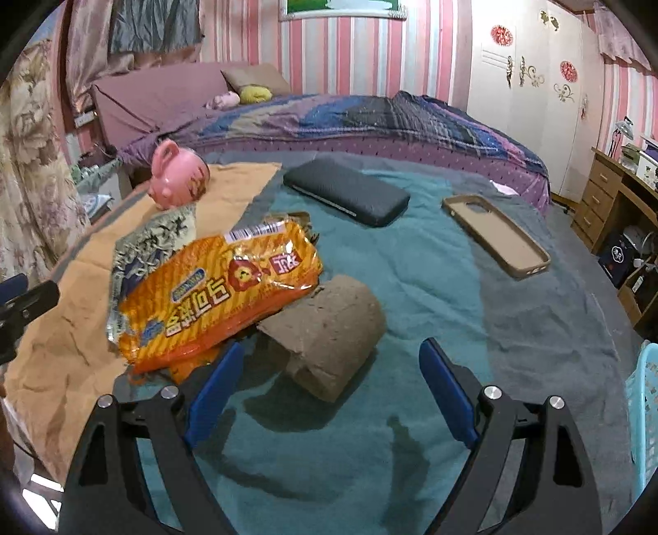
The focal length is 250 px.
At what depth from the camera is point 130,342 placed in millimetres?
121

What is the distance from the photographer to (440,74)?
1.814 m

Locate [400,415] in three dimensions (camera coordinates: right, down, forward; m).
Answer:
(0.039, 0.080, 0.120)

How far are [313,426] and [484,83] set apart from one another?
237.6cm

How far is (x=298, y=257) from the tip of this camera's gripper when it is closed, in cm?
5.2

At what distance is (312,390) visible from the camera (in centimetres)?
11.7

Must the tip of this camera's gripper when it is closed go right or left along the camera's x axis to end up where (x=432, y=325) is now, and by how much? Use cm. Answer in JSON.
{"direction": "right", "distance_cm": 7.1}

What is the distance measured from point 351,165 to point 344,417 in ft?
1.091

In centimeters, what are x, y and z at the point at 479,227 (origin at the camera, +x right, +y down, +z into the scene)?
(16.9, -4.8, 24.9)

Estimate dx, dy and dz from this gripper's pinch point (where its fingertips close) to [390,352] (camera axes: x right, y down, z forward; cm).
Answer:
(3.7, 1.5, 2.2)

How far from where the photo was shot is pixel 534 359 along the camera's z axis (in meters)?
0.134

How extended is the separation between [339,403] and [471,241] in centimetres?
20.5

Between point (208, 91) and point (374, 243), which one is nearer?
point (374, 243)

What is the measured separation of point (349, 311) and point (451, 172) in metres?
0.355

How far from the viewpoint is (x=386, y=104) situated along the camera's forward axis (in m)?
1.175

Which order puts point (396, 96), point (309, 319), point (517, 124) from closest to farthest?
point (309, 319)
point (517, 124)
point (396, 96)

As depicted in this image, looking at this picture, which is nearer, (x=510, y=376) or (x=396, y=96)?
(x=510, y=376)

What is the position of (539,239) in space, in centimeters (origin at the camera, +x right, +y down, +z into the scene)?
(25.8, -3.8, 23.1)

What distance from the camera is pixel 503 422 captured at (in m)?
0.052

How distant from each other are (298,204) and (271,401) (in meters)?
0.220

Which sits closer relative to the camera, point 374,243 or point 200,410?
point 200,410

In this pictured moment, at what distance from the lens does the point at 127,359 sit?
4.47 inches

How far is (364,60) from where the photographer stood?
191.2 cm

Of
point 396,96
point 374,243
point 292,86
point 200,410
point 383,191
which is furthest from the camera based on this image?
point 292,86

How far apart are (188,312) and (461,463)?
0.174m

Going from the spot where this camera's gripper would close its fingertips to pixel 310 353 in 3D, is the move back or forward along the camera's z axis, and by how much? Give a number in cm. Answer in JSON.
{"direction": "back", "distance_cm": 2.2}

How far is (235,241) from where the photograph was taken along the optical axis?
0.469 ft
